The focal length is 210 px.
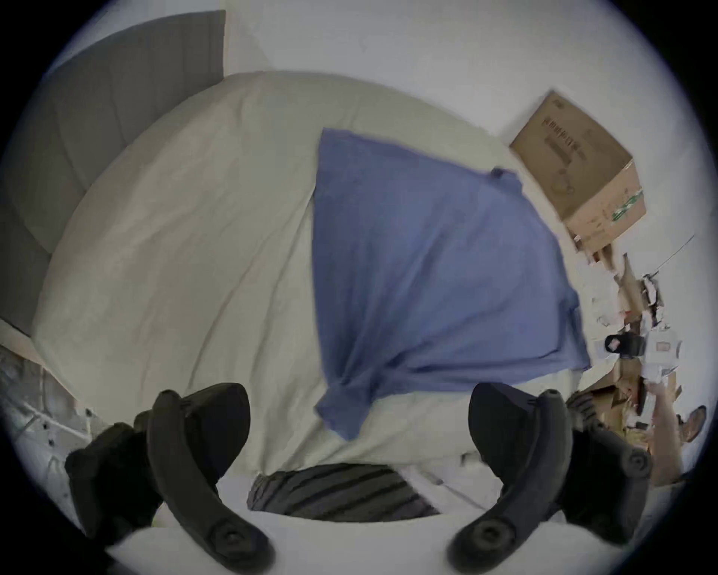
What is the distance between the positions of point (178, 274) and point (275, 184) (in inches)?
6.30

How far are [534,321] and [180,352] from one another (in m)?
0.47

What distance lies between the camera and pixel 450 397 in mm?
195

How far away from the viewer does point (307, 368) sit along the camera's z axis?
0.559 ft

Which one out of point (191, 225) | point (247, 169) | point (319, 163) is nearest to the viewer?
point (191, 225)

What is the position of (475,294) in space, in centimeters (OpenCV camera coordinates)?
(15.3, 0.7, 25.3)

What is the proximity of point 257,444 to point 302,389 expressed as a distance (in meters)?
0.07

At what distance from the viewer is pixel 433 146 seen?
422 millimetres

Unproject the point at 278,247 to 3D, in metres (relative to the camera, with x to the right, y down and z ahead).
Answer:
(-0.083, -0.042, 0.206)

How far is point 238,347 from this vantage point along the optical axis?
159mm

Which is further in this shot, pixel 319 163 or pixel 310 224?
pixel 319 163

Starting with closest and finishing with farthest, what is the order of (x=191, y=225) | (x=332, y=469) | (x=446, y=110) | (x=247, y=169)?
(x=332, y=469), (x=191, y=225), (x=247, y=169), (x=446, y=110)

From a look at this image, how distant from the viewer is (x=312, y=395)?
163 millimetres

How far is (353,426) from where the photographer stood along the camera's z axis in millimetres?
159

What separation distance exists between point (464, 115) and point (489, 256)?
38.79 inches

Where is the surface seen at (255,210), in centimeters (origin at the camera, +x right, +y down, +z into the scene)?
(-11.9, -9.0, 21.6)

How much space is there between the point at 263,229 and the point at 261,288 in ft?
0.23

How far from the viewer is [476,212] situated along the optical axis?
0.33 m

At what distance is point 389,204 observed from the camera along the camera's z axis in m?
0.27

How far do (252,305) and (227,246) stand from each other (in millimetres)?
73

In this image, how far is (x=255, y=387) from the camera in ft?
0.50

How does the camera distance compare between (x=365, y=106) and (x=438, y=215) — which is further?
(x=365, y=106)

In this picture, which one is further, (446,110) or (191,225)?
(446,110)
